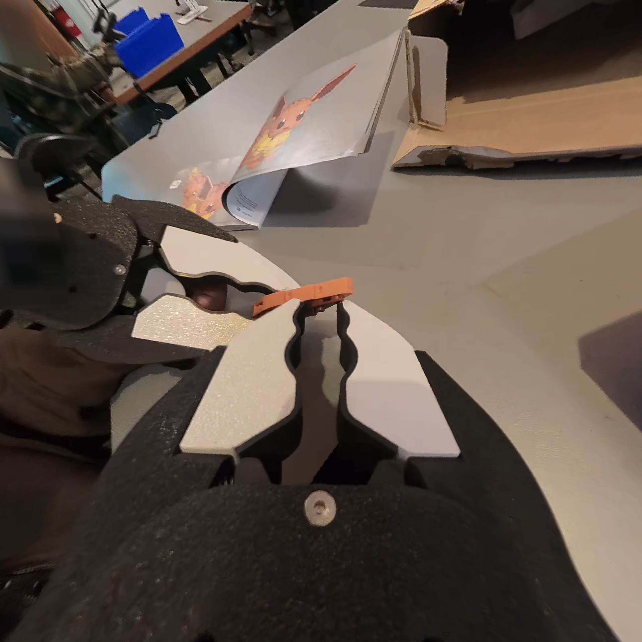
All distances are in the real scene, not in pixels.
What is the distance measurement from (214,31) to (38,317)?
1752mm

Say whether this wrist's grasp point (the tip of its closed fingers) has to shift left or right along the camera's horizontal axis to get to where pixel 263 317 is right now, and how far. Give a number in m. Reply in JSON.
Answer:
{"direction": "left", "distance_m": 0.023}

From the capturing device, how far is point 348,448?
2.96 inches

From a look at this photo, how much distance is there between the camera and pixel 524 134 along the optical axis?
218 millimetres

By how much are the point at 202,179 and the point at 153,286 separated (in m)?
0.260

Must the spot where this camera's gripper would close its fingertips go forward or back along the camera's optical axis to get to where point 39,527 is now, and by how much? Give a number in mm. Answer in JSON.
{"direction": "forward", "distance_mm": 61}

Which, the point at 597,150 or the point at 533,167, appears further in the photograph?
the point at 533,167

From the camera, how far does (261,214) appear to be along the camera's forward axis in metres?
0.280

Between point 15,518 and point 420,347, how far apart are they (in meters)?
0.321

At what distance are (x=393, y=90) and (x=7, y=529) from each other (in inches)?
21.37

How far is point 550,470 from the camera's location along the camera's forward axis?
0.408 ft

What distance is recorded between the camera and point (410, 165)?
241 mm

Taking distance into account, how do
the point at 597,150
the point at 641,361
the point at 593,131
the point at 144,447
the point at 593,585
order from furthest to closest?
the point at 593,131
the point at 597,150
the point at 641,361
the point at 593,585
the point at 144,447

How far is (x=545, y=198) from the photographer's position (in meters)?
0.189

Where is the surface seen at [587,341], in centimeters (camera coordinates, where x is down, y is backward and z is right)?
(1.1, -14.3, 14.2)

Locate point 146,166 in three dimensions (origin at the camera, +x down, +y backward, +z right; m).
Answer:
(-0.264, -0.460, -0.298)

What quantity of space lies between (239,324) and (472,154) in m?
0.213

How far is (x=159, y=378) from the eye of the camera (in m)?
0.229

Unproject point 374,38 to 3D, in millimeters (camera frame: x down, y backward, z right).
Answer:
(-418, -399, 79)

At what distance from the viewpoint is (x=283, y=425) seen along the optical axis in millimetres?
69

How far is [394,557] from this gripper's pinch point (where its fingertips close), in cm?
11.2

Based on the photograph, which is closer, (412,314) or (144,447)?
(144,447)

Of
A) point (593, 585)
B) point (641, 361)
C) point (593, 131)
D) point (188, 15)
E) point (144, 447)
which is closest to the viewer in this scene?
point (144, 447)

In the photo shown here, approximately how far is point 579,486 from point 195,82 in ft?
6.409

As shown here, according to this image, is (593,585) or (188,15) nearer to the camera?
(593,585)

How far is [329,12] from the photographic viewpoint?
51.6 cm

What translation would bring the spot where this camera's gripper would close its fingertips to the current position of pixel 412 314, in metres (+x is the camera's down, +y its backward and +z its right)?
(0.005, -0.037, 0.062)
